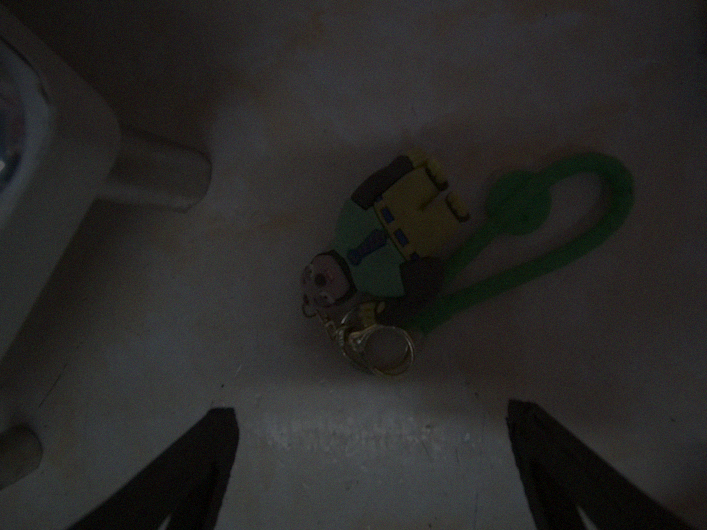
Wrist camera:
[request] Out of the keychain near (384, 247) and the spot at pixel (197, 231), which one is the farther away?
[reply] the spot at pixel (197, 231)
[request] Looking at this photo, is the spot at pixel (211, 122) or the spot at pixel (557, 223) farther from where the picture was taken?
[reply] the spot at pixel (211, 122)
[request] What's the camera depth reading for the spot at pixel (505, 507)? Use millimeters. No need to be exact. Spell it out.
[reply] one hundred sixteen millimetres
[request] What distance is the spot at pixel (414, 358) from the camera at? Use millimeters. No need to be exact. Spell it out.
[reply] one hundred fifteen millimetres
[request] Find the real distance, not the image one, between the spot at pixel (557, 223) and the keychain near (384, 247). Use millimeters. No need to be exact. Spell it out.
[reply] sixty-six millimetres
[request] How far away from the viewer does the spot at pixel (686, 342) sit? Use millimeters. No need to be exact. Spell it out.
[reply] ninety-nine millimetres
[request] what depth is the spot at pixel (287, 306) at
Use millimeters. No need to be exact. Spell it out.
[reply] one hundred thirty millimetres
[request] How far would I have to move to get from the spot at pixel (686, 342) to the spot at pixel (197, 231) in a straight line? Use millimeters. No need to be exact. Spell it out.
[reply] one hundred ninety-seven millimetres
